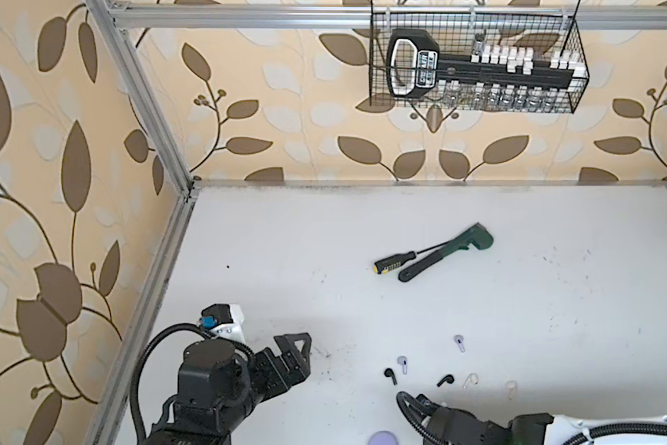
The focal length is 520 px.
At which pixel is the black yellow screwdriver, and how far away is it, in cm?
(381, 267), 105.1 cm
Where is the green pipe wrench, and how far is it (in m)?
(478, 237), 1.109 m
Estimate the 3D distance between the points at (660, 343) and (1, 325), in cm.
106.7
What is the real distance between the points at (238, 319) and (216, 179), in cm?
63.9
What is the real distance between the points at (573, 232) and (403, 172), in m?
0.41
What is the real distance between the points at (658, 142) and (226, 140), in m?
0.97
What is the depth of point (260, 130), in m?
1.14
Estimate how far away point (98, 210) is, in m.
0.93
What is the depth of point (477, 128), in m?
1.15
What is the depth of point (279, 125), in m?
1.14
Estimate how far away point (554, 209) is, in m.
1.21
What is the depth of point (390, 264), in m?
1.05
